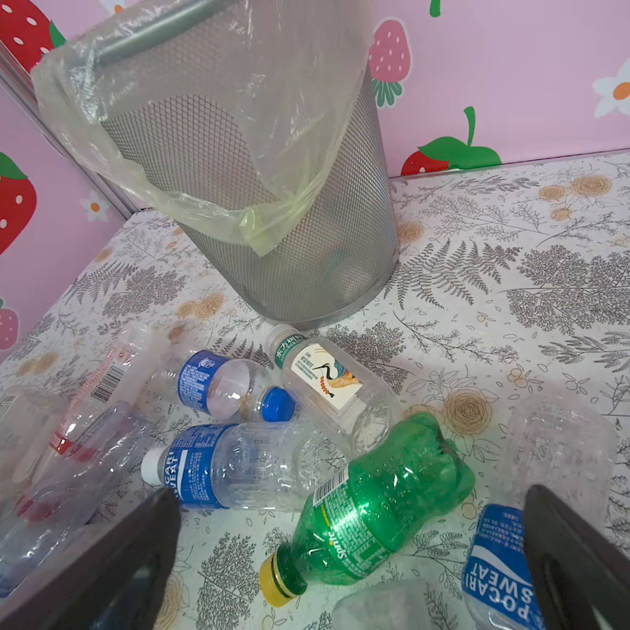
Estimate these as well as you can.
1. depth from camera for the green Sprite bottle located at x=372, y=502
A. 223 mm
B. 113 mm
A. 223 mm
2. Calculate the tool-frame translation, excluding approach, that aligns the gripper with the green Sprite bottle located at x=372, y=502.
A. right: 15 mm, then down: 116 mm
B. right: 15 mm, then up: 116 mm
A. right: 15 mm, then down: 116 mm
